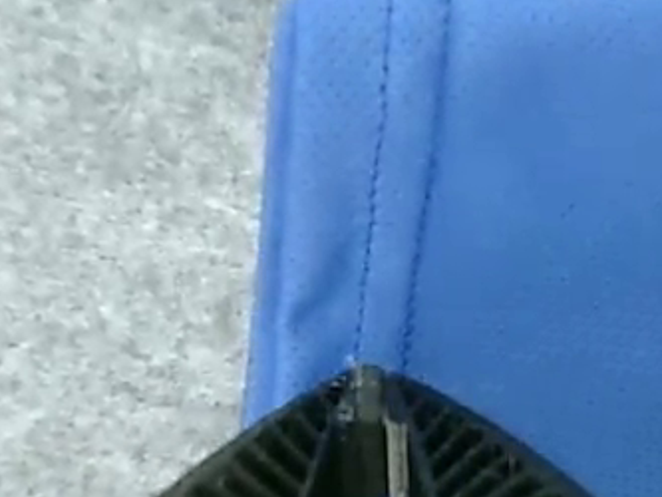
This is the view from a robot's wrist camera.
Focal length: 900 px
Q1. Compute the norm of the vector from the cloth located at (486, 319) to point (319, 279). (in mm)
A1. Straight line: 25 mm.

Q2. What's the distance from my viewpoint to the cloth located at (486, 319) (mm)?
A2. Roughly 131 mm.

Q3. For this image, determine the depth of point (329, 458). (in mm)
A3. I'd estimate 113 mm.

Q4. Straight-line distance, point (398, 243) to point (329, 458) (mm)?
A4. I'd say 33 mm.

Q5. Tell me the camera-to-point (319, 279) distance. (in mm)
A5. Looks like 132 mm.

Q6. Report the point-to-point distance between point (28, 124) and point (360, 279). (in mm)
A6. My estimate is 53 mm.

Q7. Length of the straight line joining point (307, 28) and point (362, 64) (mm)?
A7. 9 mm or so.

